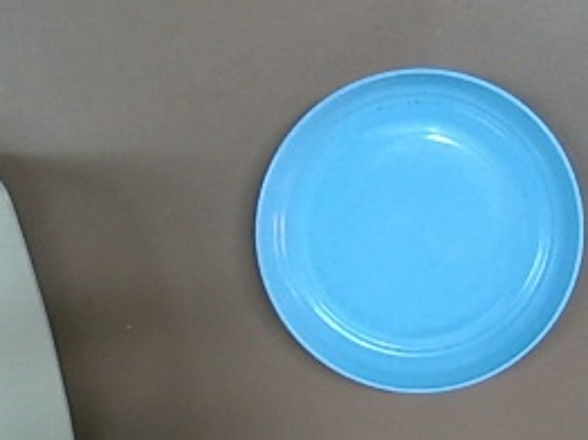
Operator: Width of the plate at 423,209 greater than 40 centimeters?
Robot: no
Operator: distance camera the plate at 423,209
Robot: 0.542 meters
